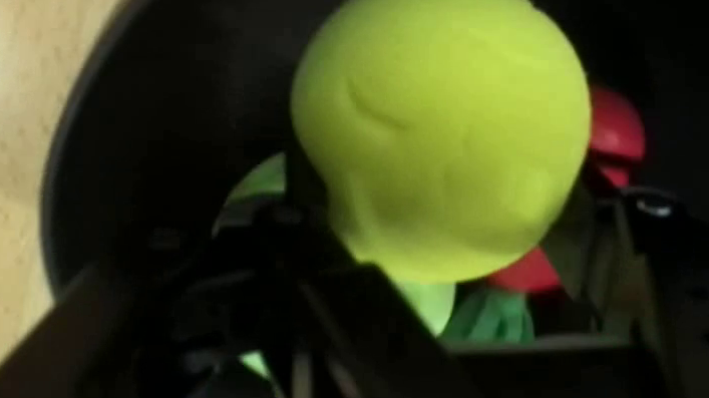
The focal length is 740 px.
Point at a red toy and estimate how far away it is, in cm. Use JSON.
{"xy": [617, 123], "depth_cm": 19.3}
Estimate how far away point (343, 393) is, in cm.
8.4
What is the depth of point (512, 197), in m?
0.13
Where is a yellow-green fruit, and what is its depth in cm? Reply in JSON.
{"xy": [441, 88], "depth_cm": 13.2}
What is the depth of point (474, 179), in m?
0.13
